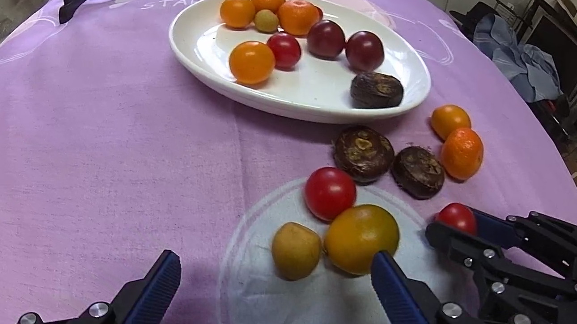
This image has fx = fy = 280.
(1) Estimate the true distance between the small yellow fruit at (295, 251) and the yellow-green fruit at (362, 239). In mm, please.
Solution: About 33 millimetres
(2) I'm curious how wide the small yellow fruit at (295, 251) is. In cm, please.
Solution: About 2.6 centimetres
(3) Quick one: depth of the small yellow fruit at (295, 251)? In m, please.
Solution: About 0.130 metres
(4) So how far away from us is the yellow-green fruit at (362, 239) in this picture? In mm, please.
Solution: About 126 millimetres
